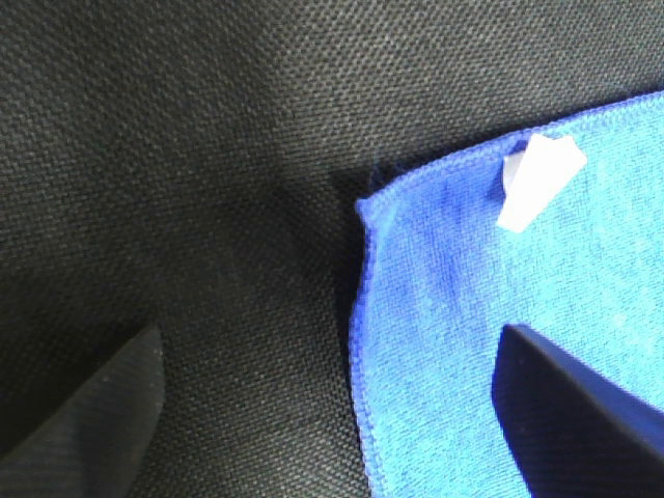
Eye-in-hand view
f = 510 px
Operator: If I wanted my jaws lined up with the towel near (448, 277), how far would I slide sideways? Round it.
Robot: Lining my fingers up with the towel near (448, 277) takes a sideways move of 4cm right.
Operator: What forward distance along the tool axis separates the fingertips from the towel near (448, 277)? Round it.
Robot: Depth-wise, along the approach, the towel near (448, 277) lies in front of the fingers by 3cm.
